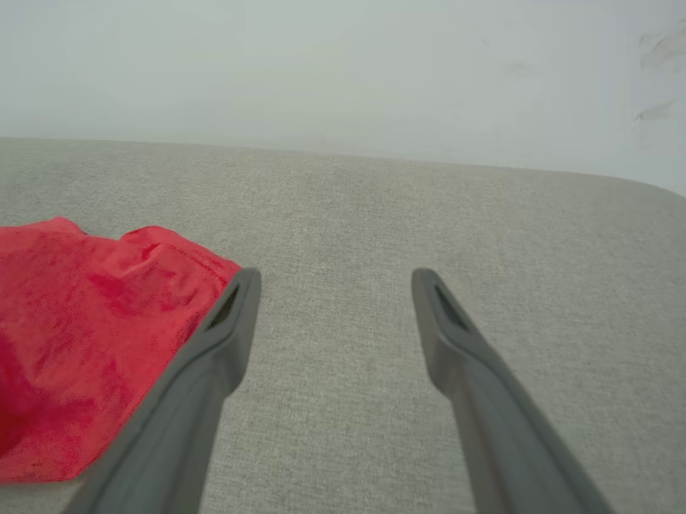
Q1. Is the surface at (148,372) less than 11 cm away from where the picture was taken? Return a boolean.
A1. false

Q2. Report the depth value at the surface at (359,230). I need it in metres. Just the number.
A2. 0.315

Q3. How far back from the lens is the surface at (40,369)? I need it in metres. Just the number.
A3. 0.185

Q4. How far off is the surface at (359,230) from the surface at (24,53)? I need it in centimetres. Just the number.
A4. 68.7

